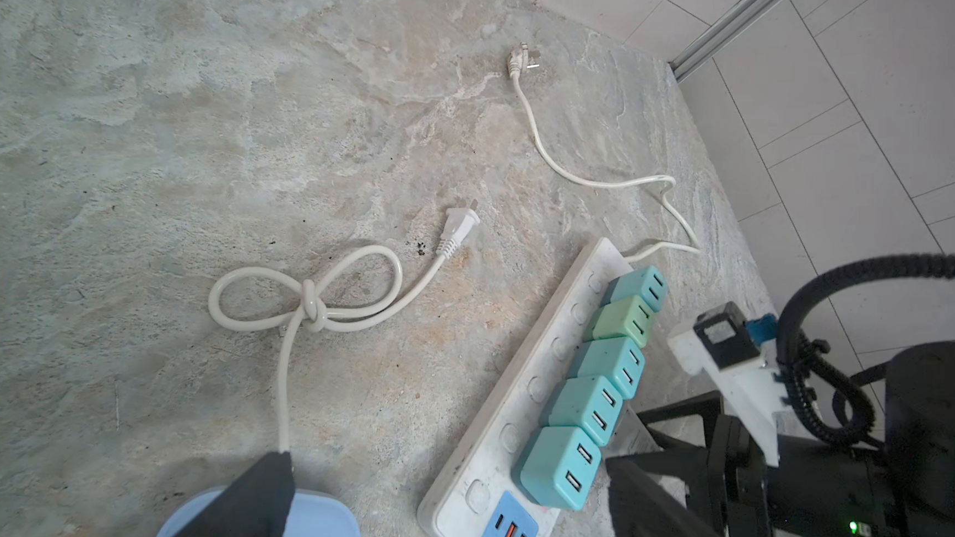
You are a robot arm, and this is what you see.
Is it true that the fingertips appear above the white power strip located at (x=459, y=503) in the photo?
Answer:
yes
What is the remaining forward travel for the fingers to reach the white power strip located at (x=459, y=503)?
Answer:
3.0 inches
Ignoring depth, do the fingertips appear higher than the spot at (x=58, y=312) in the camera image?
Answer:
no
